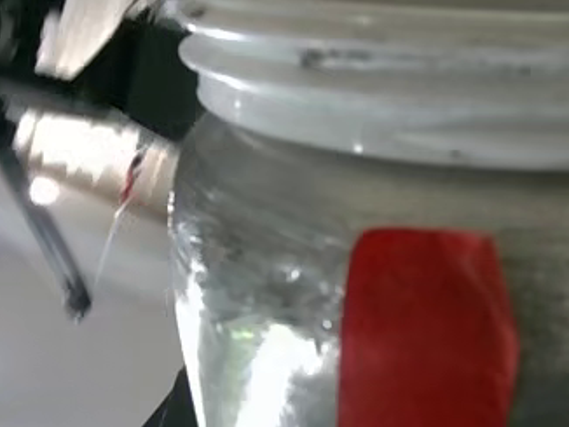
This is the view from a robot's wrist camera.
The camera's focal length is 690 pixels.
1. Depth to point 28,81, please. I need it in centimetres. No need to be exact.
That's 19 centimetres.
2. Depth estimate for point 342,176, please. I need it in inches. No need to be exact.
2 inches, roughly.
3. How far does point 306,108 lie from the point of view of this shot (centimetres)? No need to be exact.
6 centimetres or so.
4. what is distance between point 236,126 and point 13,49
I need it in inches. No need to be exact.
It's about 6 inches.
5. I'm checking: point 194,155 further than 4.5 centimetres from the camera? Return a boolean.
True
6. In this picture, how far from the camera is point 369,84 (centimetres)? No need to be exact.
Close to 6 centimetres.
